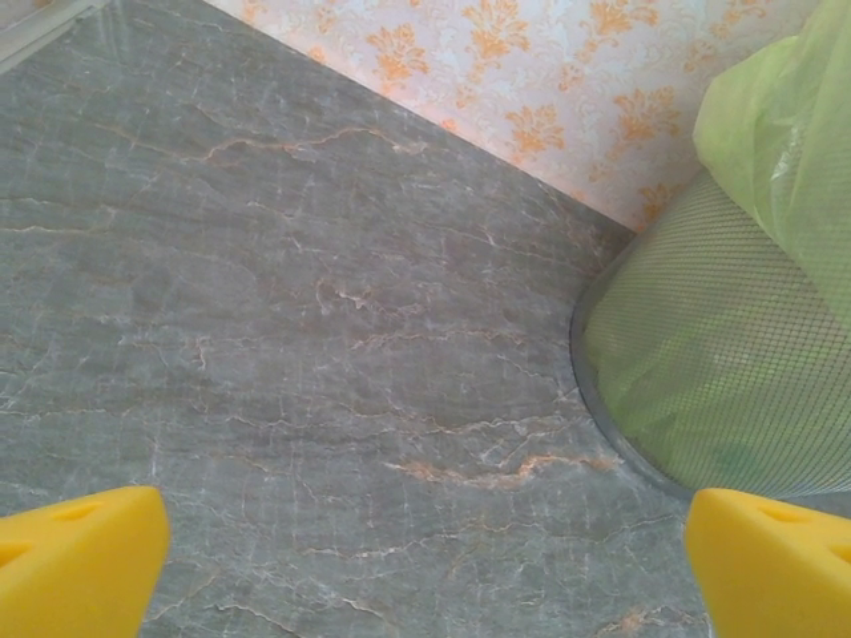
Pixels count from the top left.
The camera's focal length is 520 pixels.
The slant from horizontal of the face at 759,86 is 80 degrees.
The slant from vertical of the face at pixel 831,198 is 8 degrees.
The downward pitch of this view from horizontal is 56 degrees.
